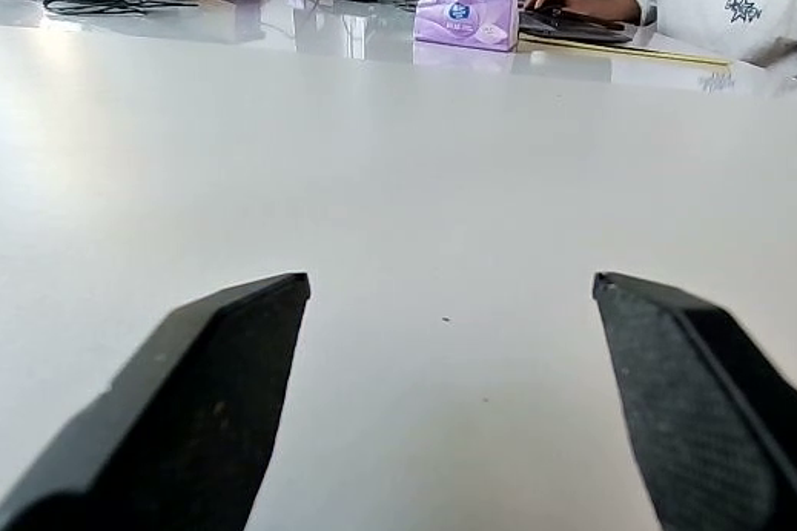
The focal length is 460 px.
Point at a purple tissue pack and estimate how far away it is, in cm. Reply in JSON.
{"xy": [470, 11], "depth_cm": 52.5}
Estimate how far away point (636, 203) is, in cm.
20.4
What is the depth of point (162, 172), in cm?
18.1
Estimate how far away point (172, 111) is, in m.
0.242
